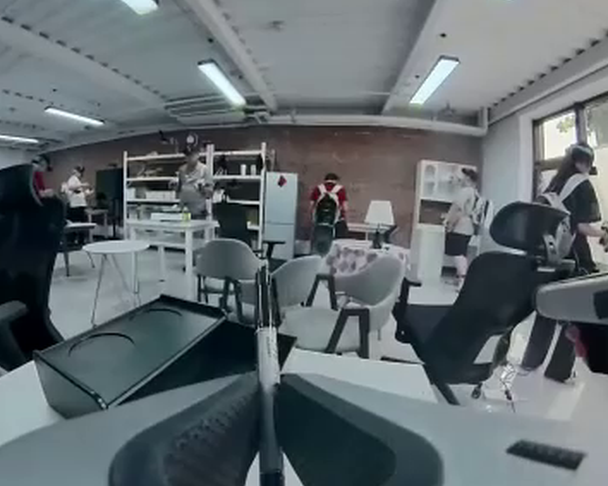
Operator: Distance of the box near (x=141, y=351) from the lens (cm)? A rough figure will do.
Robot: It's 26 cm away.
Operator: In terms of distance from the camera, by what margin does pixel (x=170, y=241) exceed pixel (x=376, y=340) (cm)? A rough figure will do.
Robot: My estimate is 56 cm.
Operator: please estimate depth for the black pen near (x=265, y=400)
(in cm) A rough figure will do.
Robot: About 10 cm.
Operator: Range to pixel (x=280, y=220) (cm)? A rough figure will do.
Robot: Estimated at 409 cm.
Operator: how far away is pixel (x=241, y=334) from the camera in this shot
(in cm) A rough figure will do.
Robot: 38 cm, roughly.
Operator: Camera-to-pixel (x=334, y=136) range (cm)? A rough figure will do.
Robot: Roughly 441 cm from the viewpoint.
